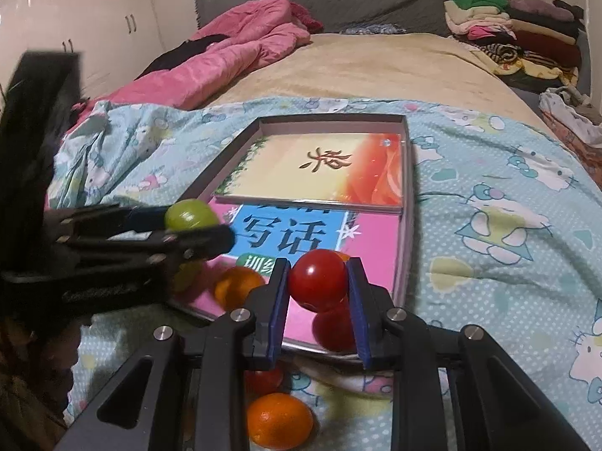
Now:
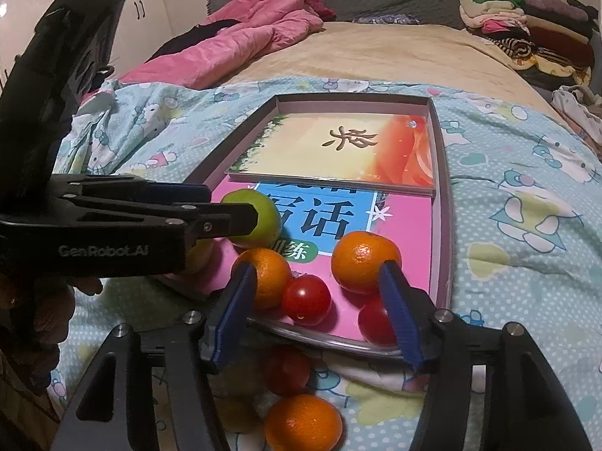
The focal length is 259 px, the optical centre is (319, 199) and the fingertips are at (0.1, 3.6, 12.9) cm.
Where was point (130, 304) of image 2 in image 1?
[132, 324]
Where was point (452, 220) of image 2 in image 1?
[414, 236]
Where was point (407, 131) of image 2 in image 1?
[381, 150]
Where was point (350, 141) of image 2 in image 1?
[326, 162]
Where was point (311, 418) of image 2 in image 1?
[283, 412]
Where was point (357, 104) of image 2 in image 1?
[335, 124]
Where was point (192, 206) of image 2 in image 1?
[173, 236]
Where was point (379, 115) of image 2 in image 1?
[355, 134]
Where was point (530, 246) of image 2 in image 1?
[494, 259]
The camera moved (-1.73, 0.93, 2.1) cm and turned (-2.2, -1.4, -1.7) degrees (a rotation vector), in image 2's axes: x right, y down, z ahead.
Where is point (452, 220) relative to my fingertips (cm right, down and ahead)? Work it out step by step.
Same point in image 1: (414, 236)
Lens distortion: too large to triangulate
Depth by eye ≈ 15.0 cm
Right of the camera ≈ 8.5 cm
Down from the camera ≈ 1.4 cm
From the fingertips = (right, down, depth) - fingertips = (8.5, 1.4, 15.0) - (0.1, 3.6, 12.9) = (8.4, -2.2, 2.1) cm
Would the fingertips close on that exact spot? no
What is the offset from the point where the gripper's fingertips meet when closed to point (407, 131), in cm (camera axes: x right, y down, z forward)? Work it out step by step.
Same point in image 1: (381, 150)
Lens distortion: too large to triangulate
Depth by eye ≈ 27.2 cm
Right of the camera ≈ 9.8 cm
Down from the camera ≈ -7.6 cm
From the fingertips = (right, down, depth) - fingertips = (9.8, -7.6, 27.2) - (0.1, 3.6, 12.9) = (9.7, -11.2, 14.3) cm
Would the fingertips close on that exact spot? no
